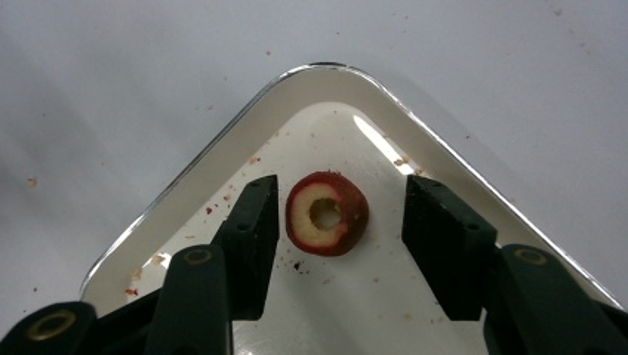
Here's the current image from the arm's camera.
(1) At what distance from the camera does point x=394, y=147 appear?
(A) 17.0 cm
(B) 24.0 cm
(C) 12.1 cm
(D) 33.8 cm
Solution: C
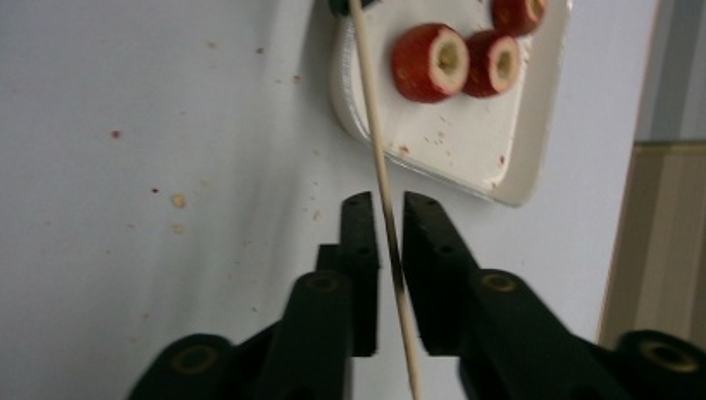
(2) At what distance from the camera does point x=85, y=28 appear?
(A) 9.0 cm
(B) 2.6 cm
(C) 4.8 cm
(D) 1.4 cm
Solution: A
